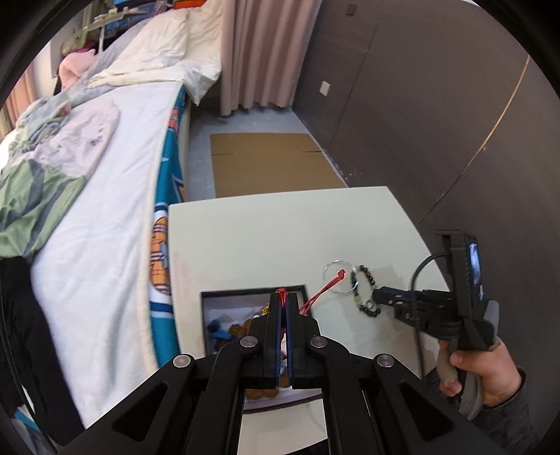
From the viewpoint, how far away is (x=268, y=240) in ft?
1.00

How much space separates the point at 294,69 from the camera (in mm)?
1198

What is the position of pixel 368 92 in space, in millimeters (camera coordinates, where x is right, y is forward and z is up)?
(424, 804, 736)

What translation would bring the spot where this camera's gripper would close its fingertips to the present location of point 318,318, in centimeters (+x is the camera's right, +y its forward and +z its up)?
(4.7, 12.5, -5.9)

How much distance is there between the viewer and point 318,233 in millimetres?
329

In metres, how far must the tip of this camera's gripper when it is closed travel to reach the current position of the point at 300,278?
0.15

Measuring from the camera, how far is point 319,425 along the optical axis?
0.18 metres

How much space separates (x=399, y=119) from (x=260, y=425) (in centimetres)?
102.4

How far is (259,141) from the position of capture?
1.23 m

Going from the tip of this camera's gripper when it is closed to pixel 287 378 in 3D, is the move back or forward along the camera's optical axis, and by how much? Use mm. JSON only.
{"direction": "forward", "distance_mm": 59}

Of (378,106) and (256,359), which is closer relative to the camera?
(256,359)

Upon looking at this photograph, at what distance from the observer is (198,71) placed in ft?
2.66

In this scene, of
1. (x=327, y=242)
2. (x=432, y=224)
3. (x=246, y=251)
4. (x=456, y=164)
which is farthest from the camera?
(x=432, y=224)

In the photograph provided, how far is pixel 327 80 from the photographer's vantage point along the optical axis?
1052mm

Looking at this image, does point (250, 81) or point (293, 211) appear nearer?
point (293, 211)

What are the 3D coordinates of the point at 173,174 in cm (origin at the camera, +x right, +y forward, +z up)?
(-23.6, 41.2, 14.9)

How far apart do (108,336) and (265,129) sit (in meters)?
1.46

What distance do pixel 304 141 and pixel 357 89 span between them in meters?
0.54

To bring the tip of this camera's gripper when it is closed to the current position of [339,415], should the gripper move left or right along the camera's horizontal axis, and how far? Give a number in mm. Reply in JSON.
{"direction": "right", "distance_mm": 17}

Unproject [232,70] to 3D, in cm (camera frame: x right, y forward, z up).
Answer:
(-30.7, 100.9, 108.3)

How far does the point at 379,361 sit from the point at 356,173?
3.678ft

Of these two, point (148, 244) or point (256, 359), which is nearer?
point (256, 359)

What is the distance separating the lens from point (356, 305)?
0.28 meters

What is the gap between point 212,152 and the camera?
109.6cm

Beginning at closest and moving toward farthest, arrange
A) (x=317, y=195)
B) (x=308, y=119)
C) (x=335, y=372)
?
(x=335, y=372) → (x=317, y=195) → (x=308, y=119)

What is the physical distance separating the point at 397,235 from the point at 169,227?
385mm

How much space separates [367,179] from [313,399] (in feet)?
3.33
